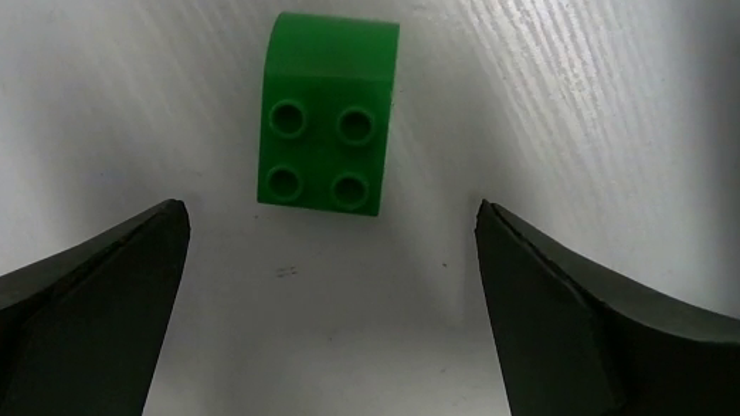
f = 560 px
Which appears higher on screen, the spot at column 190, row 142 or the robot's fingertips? The spot at column 190, row 142.
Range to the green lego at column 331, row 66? 13.3 cm.
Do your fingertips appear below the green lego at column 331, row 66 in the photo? Yes.
